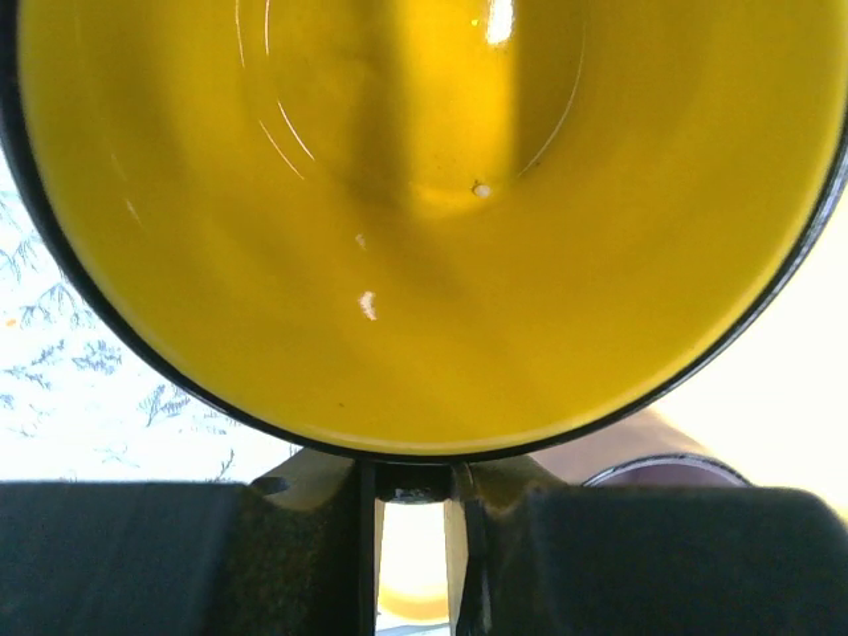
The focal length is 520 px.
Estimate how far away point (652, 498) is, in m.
0.03
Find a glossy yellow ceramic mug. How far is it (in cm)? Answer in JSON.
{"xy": [433, 231], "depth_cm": 12.8}
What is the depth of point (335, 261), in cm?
11.0
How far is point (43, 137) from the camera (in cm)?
6.5
